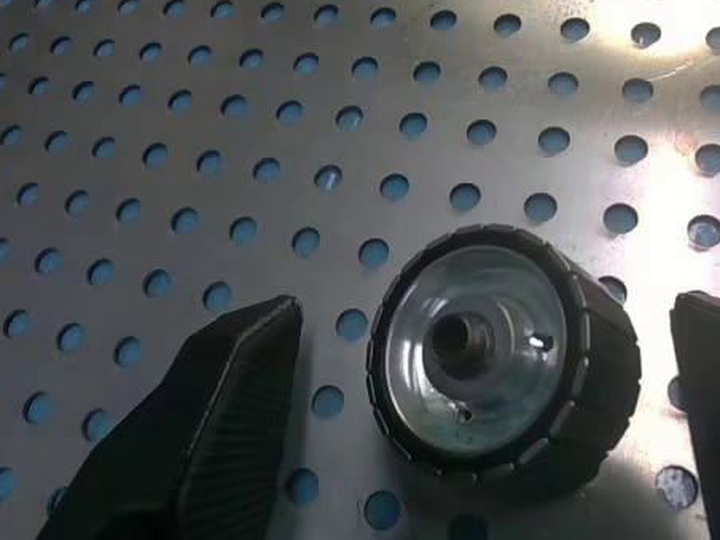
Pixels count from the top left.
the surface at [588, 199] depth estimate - 122mm
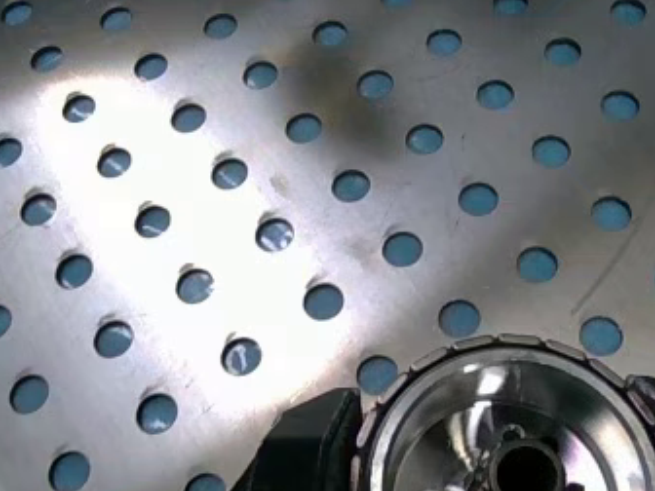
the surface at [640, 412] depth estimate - 82mm
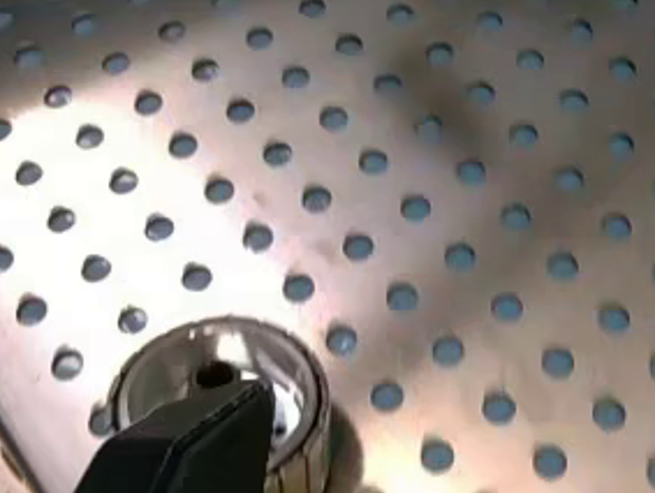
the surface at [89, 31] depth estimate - 226mm
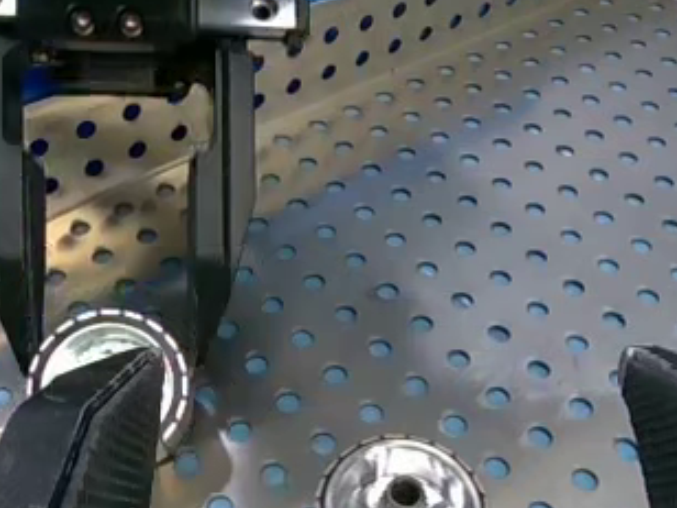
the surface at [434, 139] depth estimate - 300mm
